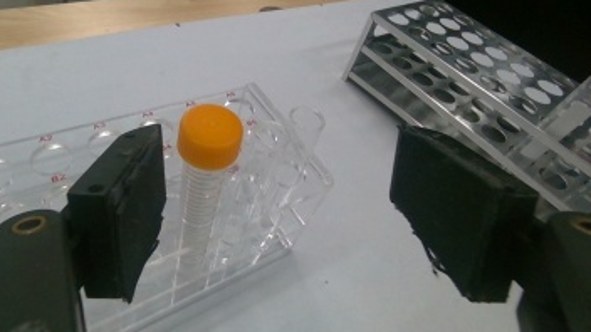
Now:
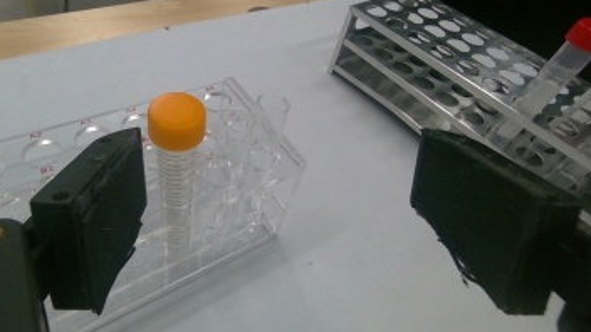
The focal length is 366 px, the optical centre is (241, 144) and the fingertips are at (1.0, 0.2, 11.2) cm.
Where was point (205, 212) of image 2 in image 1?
[223, 228]
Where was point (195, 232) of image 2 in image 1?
[210, 248]
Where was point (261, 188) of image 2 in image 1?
[282, 204]
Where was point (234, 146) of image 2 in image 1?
[258, 159]
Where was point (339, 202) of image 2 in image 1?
[355, 216]
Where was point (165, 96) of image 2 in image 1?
[198, 109]
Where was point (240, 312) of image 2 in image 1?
out of view
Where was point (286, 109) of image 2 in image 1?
[321, 126]
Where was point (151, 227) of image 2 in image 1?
[170, 246]
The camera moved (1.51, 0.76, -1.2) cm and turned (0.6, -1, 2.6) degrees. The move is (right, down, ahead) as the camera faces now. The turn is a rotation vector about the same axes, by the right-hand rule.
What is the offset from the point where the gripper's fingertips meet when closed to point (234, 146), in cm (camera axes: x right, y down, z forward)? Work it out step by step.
Match in image 1: (258, 159)
Lens distortion: small
Corrected for the turn = (258, 159) rotated by (-0.6, 1, -2.6) degrees = (265, 162)
Disparity in x = 265 − 234 = 31 px
Pixels from centre = 265 − 241 = 24 px
Depth = (focal length × move right − pixels from centre × move ahead) ÷ disparity = (366 × 1.51 − 24 × (-1.2)) ÷ 31 = (552.66 − (-28.8)) ÷ 31 = 581.46 ÷ 31 = 18.8 cm
Right of the camera = (x − centre x) × depth ÷ focal length = (234 − 241) × 18.8 ÷ 366 = -0.4 cm
Down from the camera = (y − centre y) × depth ÷ focal length = (146 − 144) × 18.8 ÷ 366 = 0.1 cm
From the fingertips = (right, down, depth) − fingertips = (-0.4, 0.1, 18.8) − (1.0, 0.2, 11.2) = (-1.4, -0.1, 7.6) cm
Is that point where the fingertips would close? no
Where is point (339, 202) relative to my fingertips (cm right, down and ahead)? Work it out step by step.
Match in image 1: (355, 216)
Lens distortion: small
Corrected for the turn = (355, 216) rotated by (-0.6, 1, -2.6) degrees = (366, 215)
Disparity in x = 366 − 339 = 27 px
Pixels from centre = 366 − 241 = 125 px
Depth = (focal length × move right − pixels from centre × move ahead) ÷ disparity = (366 × 1.51 − 125 × (-1.2)) ÷ 27 = (552.66 − (-150)) ÷ 27 = 702.66 ÷ 27 = 26.0 cm
Right of the camera = (x − centre x) × depth ÷ focal length = (339 − 241) × 26.0 ÷ 366 = 7.0 cm
Down from the camera = (y − centre y) × depth ÷ focal length = (202 − 144) × 26.0 ÷ 366 = 4.1 cm
From the fingertips = (right, down, depth) − fingertips = (7.0, 4.1, 26.0) − (1.0, 0.2, 11.2) = (6.0, 3.9, 14.8) cm
Is that point where the fingertips would close? no
